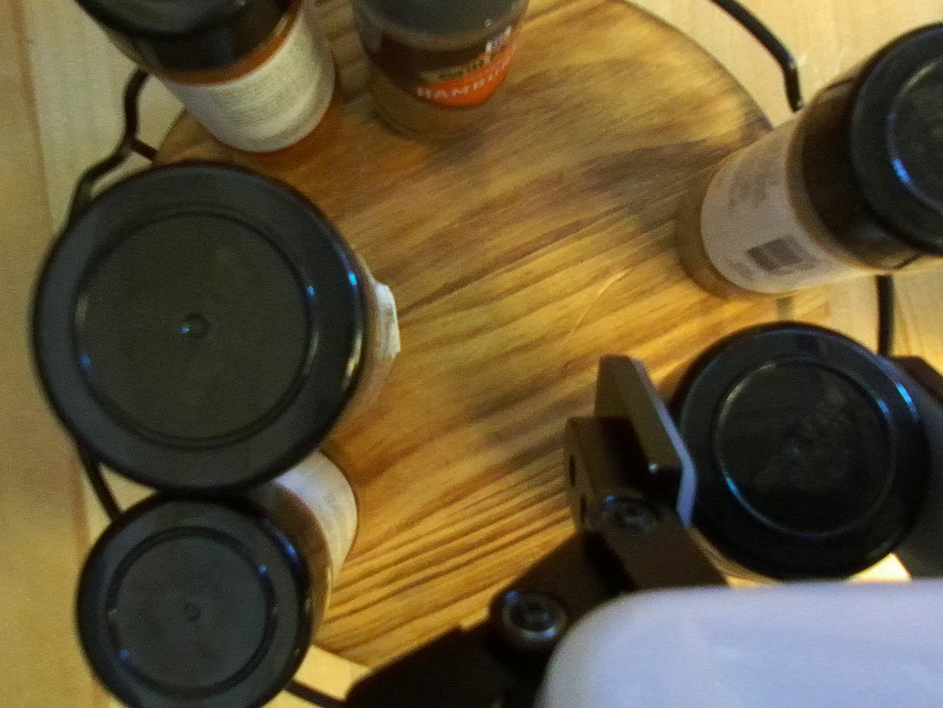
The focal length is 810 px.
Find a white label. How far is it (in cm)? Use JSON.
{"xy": [768, 253], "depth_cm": 19.3}
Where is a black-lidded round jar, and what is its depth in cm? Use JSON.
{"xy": [215, 313], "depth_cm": 13.1}
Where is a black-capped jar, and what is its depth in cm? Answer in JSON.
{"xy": [911, 175], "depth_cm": 14.9}
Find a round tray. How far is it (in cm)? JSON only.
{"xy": [507, 221], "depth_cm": 25.1}
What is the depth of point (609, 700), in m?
0.072
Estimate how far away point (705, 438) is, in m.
0.144
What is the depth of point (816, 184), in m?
0.161
